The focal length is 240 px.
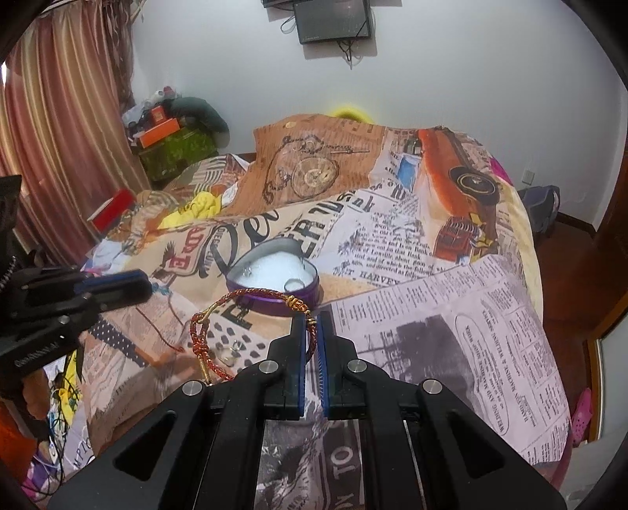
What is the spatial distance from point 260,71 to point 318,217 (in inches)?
56.16

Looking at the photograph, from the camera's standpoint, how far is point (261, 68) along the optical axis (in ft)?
3.813

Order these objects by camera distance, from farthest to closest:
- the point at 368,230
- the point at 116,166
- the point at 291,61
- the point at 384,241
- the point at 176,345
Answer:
the point at 116,166, the point at 291,61, the point at 368,230, the point at 384,241, the point at 176,345

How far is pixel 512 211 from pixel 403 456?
63.0cm

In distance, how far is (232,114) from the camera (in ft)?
4.825

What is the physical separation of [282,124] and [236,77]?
1.067 m

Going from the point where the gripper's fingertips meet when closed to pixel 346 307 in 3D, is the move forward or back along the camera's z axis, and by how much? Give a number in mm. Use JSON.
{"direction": "forward", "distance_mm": 123}

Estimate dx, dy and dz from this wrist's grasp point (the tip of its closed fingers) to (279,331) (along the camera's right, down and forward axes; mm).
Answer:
(-28, 36, 106)

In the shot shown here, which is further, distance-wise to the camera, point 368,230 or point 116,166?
point 116,166

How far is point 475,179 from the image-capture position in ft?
1.621

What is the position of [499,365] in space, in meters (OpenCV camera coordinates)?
(0.183, 0.100, 0.157)

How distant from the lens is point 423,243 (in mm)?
296

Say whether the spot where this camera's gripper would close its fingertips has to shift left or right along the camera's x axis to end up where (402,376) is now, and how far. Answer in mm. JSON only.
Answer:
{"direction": "right", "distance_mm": 82}

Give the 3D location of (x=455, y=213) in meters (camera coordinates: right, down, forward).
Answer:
(0.333, -0.103, 0.462)

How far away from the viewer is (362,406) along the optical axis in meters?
0.065

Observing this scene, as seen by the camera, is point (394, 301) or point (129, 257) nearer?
point (394, 301)

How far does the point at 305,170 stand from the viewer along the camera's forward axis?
2.007ft

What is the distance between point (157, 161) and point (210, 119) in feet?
1.581

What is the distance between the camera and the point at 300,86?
1.204 meters

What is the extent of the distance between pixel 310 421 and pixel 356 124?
840mm

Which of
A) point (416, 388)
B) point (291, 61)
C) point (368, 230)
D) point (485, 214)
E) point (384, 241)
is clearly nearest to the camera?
point (416, 388)

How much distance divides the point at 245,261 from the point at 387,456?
263 millimetres

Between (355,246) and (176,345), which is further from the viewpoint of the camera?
(355,246)

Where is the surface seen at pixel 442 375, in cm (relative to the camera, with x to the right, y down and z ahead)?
(11.9, 10.1, 16.8)

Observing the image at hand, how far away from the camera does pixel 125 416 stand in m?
0.154

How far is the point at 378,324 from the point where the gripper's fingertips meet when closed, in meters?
0.122

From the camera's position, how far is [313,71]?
3.619ft
